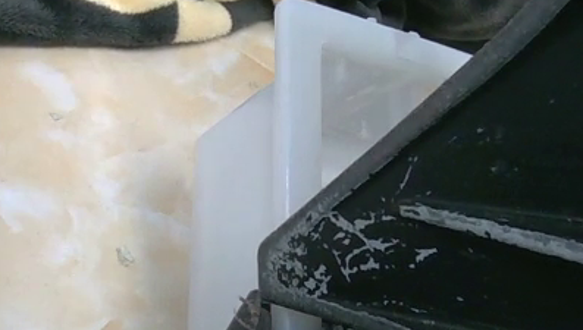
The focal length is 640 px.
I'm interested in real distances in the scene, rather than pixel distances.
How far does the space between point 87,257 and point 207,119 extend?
0.083 meters

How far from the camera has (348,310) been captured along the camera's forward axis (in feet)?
0.371

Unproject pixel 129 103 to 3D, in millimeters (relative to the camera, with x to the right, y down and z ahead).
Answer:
(-61, -23, 242)

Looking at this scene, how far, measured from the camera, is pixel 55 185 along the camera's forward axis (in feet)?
0.675

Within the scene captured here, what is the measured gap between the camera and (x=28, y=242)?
19.0 centimetres

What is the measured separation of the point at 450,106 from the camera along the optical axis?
98 millimetres

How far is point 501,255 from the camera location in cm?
9.9

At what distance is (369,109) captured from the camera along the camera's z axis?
0.181m

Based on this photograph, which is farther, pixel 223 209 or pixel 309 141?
pixel 223 209

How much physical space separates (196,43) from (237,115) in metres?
0.109

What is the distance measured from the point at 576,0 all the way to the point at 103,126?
6.98 inches

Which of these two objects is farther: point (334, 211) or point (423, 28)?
point (423, 28)

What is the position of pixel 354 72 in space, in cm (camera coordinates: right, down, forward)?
(1.6, -2.3, 16.5)

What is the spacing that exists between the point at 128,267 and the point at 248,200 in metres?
0.060

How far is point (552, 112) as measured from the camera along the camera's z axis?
0.299 ft

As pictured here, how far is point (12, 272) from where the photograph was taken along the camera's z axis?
0.597 feet

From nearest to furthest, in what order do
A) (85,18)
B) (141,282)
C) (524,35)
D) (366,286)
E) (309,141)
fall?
1. (524,35)
2. (366,286)
3. (309,141)
4. (141,282)
5. (85,18)

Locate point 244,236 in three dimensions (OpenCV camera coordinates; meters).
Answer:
(-0.012, 0.019, 0.163)

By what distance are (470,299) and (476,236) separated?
0.036ft

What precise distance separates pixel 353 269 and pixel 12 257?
11.7cm

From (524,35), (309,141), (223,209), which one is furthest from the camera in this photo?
(223,209)

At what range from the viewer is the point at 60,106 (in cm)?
22.6
